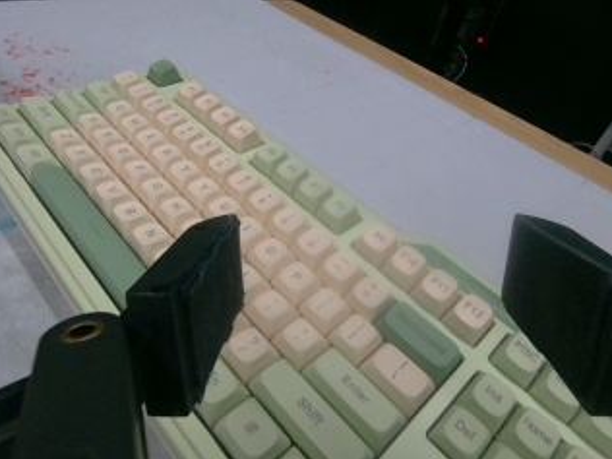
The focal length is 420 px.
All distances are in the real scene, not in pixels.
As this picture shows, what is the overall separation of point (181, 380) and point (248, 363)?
9.5cm

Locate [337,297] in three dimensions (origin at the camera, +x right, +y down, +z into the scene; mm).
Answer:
(14, 30, 187)

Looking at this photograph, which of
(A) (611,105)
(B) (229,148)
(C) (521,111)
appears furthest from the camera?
(C) (521,111)

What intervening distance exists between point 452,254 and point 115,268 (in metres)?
0.163

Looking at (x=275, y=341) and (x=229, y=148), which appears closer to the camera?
(x=275, y=341)

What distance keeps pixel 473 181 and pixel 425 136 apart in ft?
0.216

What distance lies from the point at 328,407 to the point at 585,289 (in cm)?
10.6

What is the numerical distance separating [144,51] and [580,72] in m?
1.534

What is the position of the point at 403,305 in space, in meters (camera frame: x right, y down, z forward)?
(0.044, 0.034, 0.184)

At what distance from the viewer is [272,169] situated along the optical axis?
0.805 feet

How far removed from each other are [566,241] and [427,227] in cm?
20.2

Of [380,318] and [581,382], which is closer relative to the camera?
[581,382]

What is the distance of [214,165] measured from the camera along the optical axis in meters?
0.241

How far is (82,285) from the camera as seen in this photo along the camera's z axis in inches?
7.46

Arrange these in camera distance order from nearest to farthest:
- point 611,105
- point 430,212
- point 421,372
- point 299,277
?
point 421,372
point 299,277
point 430,212
point 611,105

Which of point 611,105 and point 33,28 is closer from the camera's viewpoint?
point 33,28

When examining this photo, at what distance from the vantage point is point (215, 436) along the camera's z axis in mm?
151

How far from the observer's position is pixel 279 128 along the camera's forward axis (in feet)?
1.128

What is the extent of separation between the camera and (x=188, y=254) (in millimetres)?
81

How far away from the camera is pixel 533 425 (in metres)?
0.150

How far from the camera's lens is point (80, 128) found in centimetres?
26.0

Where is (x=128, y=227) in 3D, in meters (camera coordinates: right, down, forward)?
(-0.084, -0.001, 0.207)

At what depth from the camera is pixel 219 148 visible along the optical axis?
0.252 m
